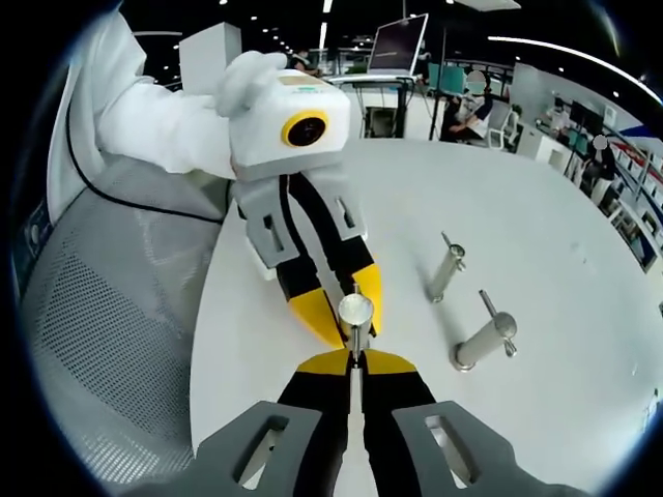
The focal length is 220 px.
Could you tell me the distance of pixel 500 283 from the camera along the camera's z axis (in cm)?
20.0

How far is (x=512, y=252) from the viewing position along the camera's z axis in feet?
0.766

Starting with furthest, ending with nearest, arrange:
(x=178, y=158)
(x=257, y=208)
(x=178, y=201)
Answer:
(x=178, y=201), (x=178, y=158), (x=257, y=208)

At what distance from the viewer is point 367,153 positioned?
427mm

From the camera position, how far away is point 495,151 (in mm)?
543

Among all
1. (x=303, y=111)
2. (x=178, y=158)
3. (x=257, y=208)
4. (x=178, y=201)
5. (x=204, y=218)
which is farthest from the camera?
(x=204, y=218)

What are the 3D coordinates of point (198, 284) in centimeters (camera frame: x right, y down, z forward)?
(-18.3, 3.8, 23.1)

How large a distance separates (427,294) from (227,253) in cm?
22.3

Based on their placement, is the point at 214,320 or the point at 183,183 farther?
the point at 183,183

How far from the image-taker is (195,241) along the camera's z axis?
0.239 meters

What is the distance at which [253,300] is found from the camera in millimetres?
191

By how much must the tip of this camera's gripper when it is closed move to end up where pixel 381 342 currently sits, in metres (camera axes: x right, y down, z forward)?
(0.026, 0.009, 0.040)

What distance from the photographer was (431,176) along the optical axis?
362 millimetres

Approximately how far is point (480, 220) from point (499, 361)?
0.207 meters

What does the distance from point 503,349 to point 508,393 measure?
44 mm

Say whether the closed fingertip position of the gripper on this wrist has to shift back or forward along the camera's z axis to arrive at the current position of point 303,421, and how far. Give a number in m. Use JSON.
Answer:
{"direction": "back", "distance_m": 0.077}

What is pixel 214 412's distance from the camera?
4.57 inches

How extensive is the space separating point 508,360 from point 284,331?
7.98 inches

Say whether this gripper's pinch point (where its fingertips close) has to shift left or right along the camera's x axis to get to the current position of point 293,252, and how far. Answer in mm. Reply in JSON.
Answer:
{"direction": "left", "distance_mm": 34}

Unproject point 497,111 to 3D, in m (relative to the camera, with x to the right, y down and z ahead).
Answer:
(1.768, -1.643, 1.675)

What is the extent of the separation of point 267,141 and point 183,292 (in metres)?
0.215

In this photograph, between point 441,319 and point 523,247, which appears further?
point 523,247

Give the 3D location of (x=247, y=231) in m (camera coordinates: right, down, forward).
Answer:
(-0.059, -0.013, 0.124)

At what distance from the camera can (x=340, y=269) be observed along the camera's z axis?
14.6cm

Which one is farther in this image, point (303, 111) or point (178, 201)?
point (178, 201)

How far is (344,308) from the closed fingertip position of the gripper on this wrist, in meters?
0.032

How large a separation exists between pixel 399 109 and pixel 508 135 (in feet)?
9.200
